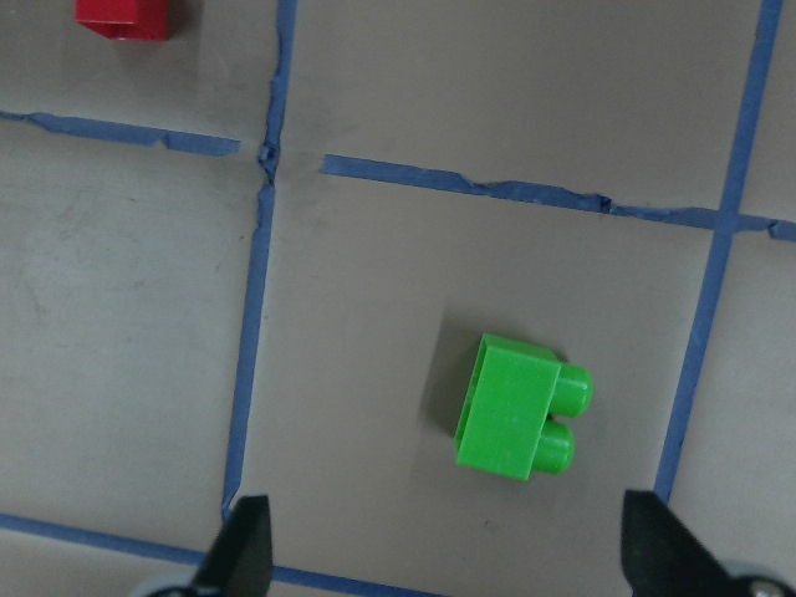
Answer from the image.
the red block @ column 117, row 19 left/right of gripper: left
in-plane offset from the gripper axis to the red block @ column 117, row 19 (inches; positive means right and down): (-6, -7)
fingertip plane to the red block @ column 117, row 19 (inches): 5
